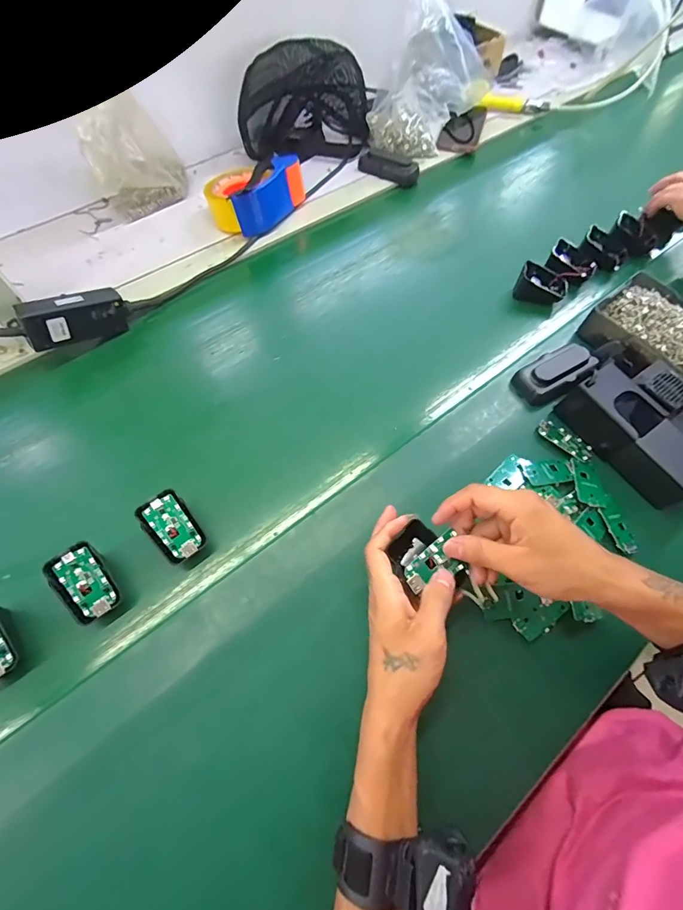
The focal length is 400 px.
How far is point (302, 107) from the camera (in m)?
0.63
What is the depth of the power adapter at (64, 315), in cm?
50.3
